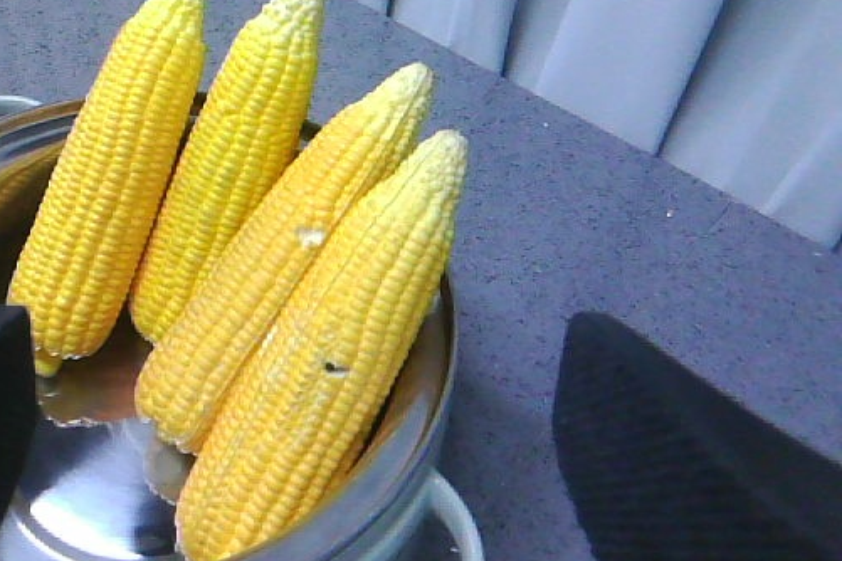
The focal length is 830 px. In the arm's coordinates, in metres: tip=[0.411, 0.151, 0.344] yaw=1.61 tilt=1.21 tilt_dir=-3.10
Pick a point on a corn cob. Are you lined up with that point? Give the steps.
Corn cob: pixel (246, 131)
Spot straight below the gripper: below the image
Gap right in the image ≈ -0.022 m
Gap up in the image ≈ 0.195 m
Image right, in the arm's axes = (cos(yaw), sin(yaw)) = (cos(1.61), sin(1.61)) = (-0.039, 0.999)
Image up, in the arm's axes = (-sin(yaw), cos(yaw)) = (-0.999, -0.039)
Move = gap right * image right + gap up * image up = -0.022 * (-0.039, 0.999) + 0.195 * (-0.999, -0.039) = (-0.194, -0.030) m
New position = tip + move = (0.411, 0.151) + (-0.194, -0.030) = (0.217, 0.121) m
Distance to move = sqrt((-0.194)^2 + (-0.030)^2) = 0.196 m
Lined up (within 0.02 m)? 0.196 >= 0.02, so no
